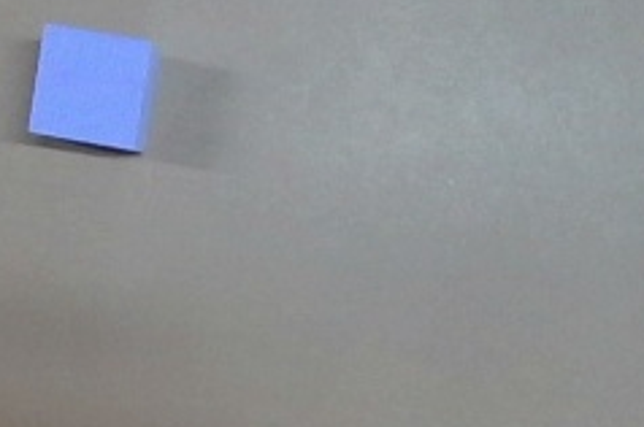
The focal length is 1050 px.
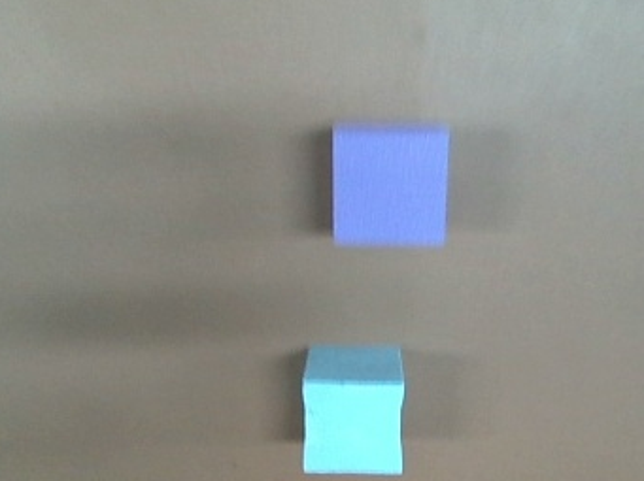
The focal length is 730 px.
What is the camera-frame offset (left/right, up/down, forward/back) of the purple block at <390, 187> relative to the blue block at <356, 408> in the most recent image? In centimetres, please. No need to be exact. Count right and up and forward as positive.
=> [2, 12, -4]
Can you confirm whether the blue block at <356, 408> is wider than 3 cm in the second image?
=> Yes.
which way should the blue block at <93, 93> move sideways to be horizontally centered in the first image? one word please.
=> right
